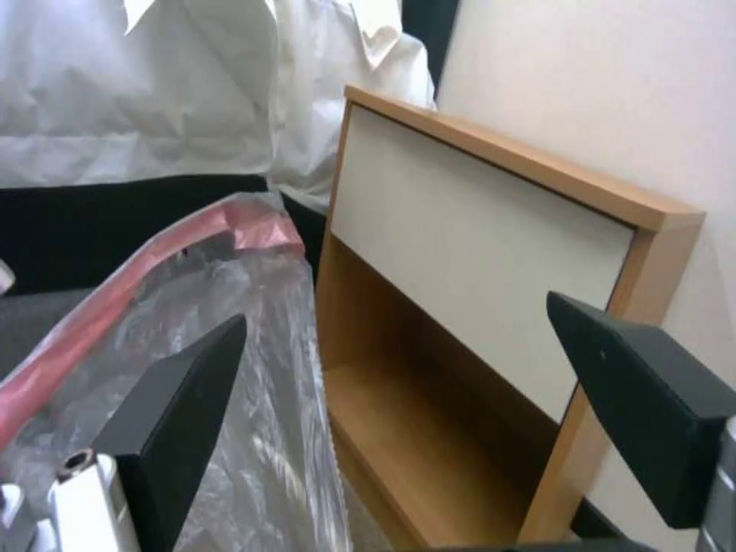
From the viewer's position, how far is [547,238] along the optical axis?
0.346 metres

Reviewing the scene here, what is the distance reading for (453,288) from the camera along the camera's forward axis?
43.2cm

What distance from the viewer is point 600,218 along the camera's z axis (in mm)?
310

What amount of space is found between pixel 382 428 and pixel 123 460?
0.599m

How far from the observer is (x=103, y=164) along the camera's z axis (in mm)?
392

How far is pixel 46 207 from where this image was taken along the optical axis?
393 millimetres

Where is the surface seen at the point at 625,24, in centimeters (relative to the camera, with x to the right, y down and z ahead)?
(38.9, -29.1, 56.4)

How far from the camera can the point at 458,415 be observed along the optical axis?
2.298ft

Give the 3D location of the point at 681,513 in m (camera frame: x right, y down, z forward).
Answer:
(0.063, 0.036, 0.075)

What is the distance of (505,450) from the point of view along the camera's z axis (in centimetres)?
65.7

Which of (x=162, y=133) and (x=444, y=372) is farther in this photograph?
(x=444, y=372)

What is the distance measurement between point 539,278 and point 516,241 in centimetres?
3.5

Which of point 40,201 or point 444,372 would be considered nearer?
point 40,201

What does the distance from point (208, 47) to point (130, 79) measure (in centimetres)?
8.2

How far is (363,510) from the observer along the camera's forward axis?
23.42 inches

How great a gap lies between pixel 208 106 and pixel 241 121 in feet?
0.131

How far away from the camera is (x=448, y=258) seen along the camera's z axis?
0.431 meters

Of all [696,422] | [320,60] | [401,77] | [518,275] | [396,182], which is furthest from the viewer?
[401,77]

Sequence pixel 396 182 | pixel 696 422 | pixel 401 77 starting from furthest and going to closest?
pixel 401 77
pixel 396 182
pixel 696 422

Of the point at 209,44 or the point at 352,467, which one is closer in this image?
the point at 209,44

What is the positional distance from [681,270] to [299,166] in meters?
0.557

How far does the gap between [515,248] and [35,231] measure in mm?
508

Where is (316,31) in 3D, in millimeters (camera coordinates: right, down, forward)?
(-82, -284, 570)
